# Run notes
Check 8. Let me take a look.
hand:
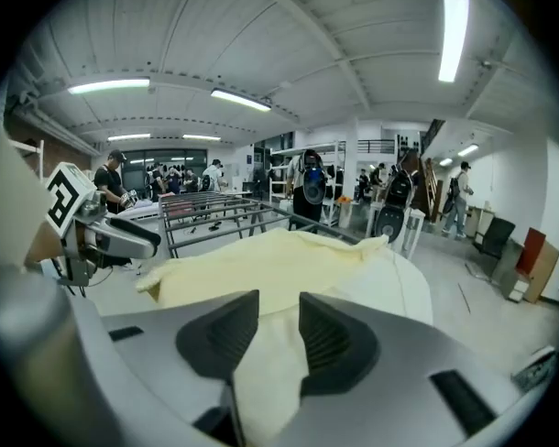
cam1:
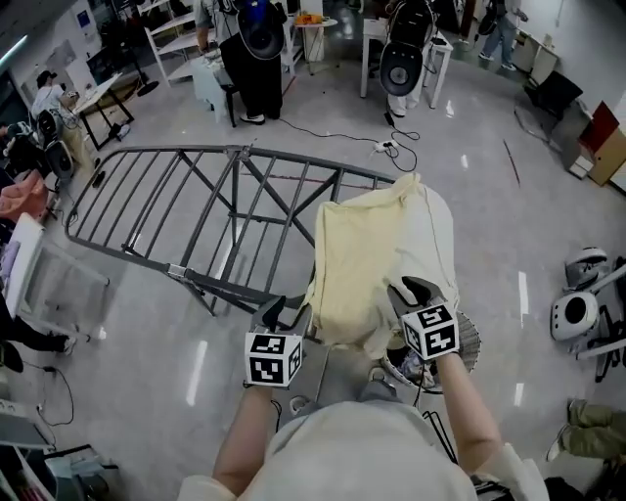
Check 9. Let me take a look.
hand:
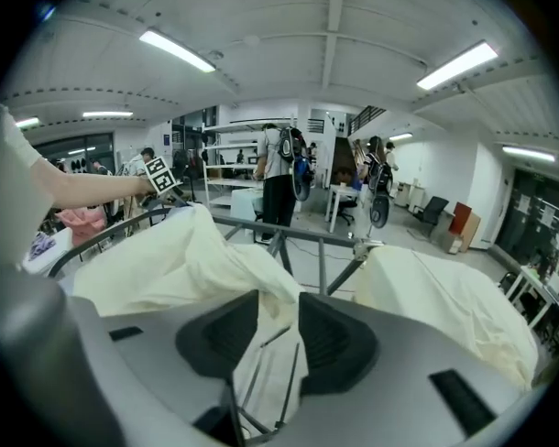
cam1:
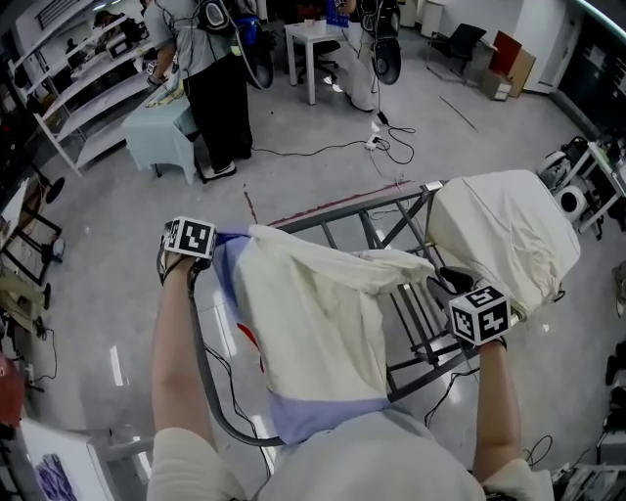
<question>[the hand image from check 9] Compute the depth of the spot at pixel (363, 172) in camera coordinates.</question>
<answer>approx. 5.4 ft</answer>
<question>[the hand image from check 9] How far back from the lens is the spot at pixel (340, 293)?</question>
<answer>approx. 3.7 ft</answer>
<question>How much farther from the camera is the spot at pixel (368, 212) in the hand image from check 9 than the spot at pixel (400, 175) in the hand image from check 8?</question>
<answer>1.8 ft</answer>
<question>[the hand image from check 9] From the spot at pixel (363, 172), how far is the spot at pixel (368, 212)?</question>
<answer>approx. 1.9 ft</answer>
